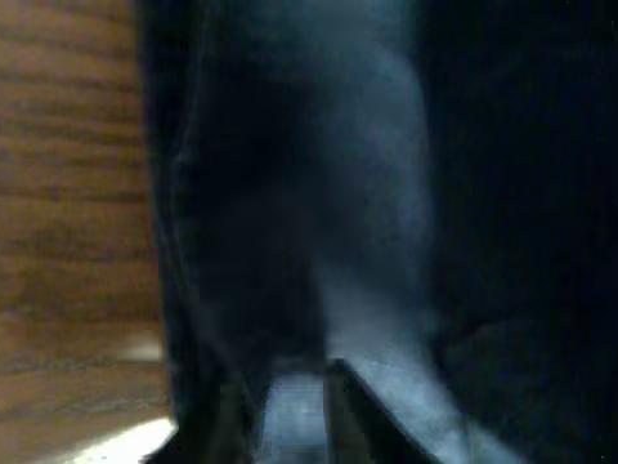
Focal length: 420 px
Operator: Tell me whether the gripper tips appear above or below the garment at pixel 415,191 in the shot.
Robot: The gripper tips appear below the garment at pixel 415,191 in the shot.
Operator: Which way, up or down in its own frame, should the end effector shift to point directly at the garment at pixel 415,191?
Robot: Move the gripper up.
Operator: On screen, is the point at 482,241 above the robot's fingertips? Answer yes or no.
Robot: Yes.
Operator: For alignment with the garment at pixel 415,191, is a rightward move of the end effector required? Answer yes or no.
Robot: yes
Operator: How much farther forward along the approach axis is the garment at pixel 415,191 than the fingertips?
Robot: Close to 25 mm.
